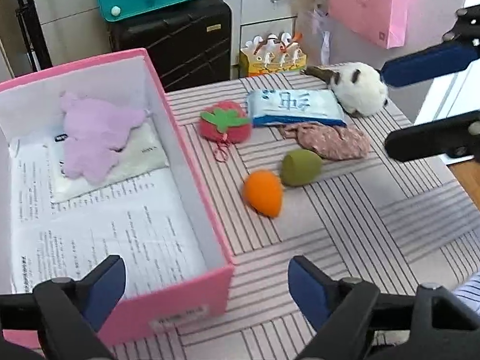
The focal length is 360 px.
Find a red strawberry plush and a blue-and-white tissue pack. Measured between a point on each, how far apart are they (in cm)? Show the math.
Red strawberry plush: pixel (224, 122), depth ~ 41.6 cm
Blue-and-white tissue pack: pixel (269, 106), depth ~ 44.6 cm
Gap in the image plane ~ 6.5 cm
Depth gap = 44.6 - 41.6 = 3.0 cm
Total distance = sqrt(gap in the image plane**2 + depth gap**2) = sqrt(6.5**2 + 3.0**2) = 7.2 cm
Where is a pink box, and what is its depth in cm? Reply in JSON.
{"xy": [24, 106], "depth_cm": 38.4}
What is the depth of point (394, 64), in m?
0.168
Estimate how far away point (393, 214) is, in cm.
37.2
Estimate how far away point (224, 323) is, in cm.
30.5
